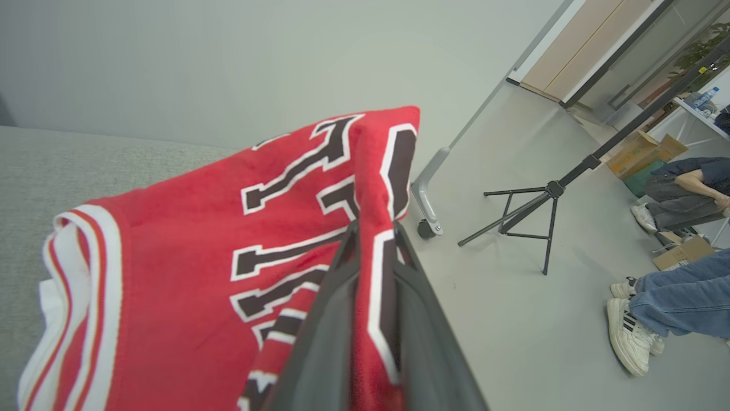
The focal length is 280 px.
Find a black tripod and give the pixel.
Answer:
[536, 210]

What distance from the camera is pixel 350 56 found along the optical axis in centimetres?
54.7

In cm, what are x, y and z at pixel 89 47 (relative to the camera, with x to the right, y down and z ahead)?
(-41.2, -23.5, 39.9)

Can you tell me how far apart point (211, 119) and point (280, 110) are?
0.436 ft

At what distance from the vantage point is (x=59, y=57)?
1.291 feet

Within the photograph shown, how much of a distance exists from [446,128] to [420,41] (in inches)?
10.76

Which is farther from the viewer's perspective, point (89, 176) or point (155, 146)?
point (155, 146)

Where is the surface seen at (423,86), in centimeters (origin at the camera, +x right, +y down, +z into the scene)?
(13.9, -27.8, 66.2)

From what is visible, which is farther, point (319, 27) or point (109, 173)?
point (319, 27)

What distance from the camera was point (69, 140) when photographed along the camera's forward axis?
0.26 metres

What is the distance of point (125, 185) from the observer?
0.24 metres

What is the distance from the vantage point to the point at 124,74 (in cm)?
44.1

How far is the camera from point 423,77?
0.64 meters

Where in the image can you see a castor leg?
[428, 210]

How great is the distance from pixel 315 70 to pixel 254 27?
12.8cm

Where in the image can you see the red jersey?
[187, 240]

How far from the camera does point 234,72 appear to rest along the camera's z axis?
496 mm

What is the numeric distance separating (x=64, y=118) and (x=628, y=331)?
6.137 feet

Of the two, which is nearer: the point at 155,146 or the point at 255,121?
the point at 155,146

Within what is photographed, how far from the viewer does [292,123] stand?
60.8cm
